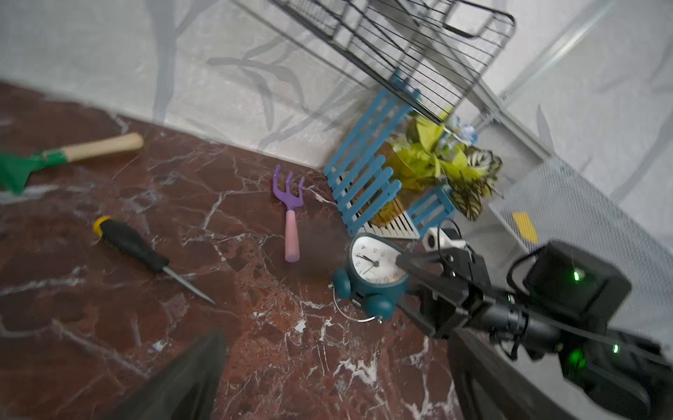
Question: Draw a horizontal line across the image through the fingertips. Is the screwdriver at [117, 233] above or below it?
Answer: Above.

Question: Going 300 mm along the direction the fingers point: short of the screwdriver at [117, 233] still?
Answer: No.

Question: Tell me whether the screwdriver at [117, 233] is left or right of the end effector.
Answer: Left.

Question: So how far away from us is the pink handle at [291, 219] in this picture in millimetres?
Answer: 451 mm.

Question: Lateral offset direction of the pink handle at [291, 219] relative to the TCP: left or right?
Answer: Left.

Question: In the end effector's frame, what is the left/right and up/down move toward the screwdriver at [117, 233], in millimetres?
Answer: Left by 251 mm; down by 59 mm.

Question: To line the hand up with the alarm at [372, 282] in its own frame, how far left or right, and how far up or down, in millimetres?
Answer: Right by 44 mm; down by 108 mm.

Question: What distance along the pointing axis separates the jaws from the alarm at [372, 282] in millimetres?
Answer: 147 mm.

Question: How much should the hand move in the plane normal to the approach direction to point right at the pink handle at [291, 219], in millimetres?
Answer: Left by 84 mm; down by 133 mm.

